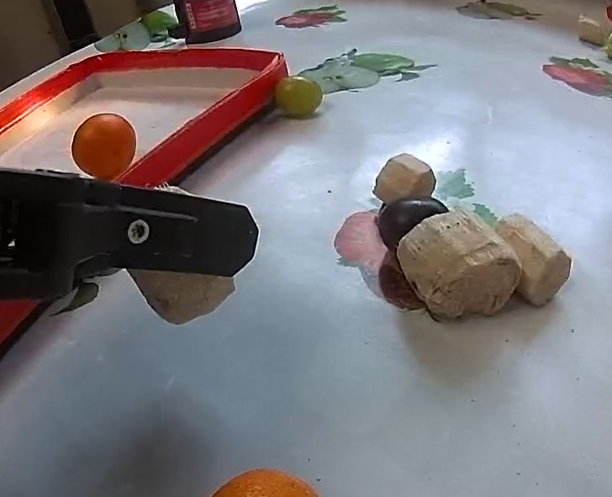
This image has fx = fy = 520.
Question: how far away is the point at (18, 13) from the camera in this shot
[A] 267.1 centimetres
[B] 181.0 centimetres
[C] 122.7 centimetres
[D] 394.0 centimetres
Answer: B

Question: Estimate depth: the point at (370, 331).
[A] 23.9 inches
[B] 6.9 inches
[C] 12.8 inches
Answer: B

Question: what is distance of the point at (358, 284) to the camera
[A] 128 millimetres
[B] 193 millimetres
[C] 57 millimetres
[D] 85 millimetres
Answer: B

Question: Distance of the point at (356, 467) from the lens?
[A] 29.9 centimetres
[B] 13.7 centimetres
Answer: B

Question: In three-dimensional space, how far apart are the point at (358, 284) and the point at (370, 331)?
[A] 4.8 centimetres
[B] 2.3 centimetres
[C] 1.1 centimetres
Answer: B

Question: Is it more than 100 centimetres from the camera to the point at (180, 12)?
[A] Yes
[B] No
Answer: B

